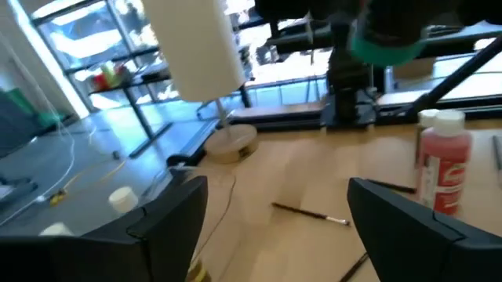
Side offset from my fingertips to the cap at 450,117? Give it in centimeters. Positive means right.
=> 21.1
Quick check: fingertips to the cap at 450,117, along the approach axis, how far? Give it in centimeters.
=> 17.9
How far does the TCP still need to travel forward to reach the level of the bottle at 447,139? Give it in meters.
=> 0.177
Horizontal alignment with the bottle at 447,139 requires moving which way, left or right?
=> right
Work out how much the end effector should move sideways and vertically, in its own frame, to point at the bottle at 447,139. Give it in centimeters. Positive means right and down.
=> 21.2, 3.9
